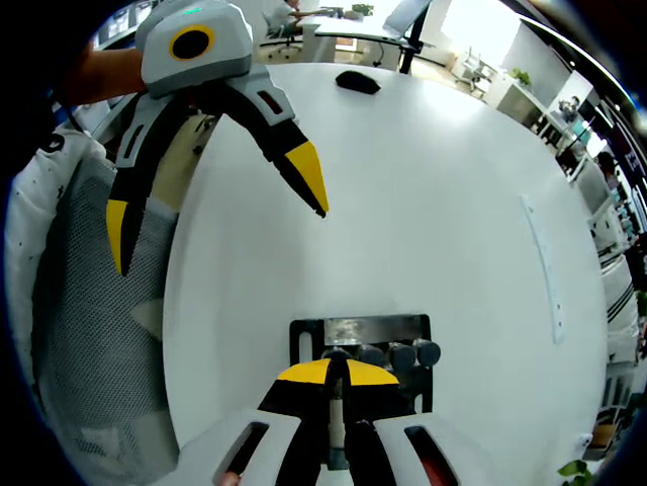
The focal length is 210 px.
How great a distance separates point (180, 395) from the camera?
150 millimetres

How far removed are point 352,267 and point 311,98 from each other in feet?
1.089

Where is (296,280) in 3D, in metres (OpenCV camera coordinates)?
(-0.036, 0.022, 0.206)

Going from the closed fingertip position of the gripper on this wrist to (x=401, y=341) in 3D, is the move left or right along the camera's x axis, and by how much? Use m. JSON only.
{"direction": "right", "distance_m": 0.049}

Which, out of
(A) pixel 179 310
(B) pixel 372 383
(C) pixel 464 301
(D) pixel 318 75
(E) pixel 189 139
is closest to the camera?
(B) pixel 372 383

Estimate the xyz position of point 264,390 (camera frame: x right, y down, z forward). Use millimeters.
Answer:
(-65, 123, 167)

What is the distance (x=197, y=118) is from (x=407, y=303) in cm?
206.1

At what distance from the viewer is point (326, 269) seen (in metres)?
0.212

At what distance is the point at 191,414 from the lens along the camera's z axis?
14.4cm

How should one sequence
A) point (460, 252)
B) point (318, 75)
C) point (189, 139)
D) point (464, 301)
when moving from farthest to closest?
point (189, 139), point (318, 75), point (460, 252), point (464, 301)

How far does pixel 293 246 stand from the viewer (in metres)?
0.218

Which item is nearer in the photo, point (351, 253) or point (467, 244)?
point (351, 253)

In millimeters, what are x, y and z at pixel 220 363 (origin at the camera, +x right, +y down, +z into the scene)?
(-109, 102, 170)

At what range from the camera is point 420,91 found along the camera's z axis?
1.275ft

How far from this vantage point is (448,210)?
10.07 inches

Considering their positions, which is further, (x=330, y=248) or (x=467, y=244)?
(x=467, y=244)

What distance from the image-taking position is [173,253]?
0.201 m

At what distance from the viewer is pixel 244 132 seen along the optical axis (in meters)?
0.274

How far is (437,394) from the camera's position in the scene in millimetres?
177

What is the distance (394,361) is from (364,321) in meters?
0.040

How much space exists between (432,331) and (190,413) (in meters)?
0.276

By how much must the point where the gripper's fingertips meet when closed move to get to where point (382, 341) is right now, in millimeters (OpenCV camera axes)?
(33, 1, 25)

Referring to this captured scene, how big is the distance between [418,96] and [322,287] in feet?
1.615

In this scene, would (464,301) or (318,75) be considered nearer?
(464,301)

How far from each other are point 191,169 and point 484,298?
157.1 cm

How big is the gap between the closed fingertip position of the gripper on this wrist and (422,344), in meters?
0.061

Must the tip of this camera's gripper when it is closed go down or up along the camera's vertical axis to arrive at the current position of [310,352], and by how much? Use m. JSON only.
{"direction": "down", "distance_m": 0.024}
